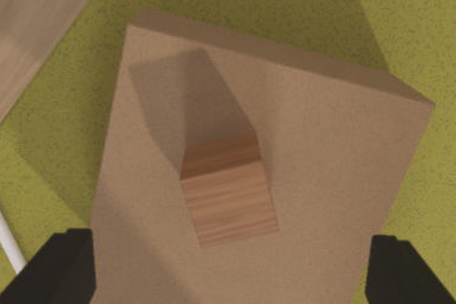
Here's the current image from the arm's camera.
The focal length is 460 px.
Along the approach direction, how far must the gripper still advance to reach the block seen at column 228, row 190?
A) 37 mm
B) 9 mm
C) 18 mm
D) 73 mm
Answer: D
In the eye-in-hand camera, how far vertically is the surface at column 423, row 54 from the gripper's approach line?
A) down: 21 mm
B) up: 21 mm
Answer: B
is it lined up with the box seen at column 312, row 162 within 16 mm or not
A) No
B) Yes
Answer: A
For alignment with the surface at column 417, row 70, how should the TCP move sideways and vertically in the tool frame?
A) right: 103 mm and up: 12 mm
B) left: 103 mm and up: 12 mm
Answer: A
